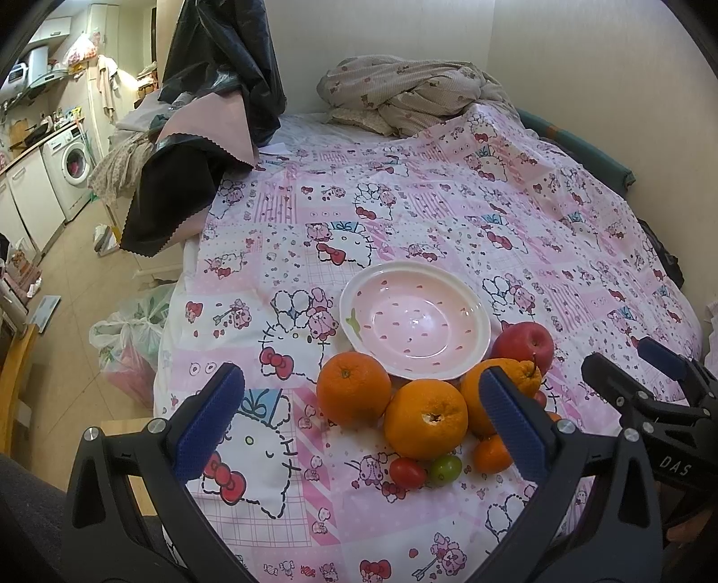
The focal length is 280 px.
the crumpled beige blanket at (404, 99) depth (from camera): 87.7cm
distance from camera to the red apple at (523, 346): 28.0cm
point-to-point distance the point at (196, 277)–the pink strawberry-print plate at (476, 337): 41.6cm
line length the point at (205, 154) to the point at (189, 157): 3.5cm
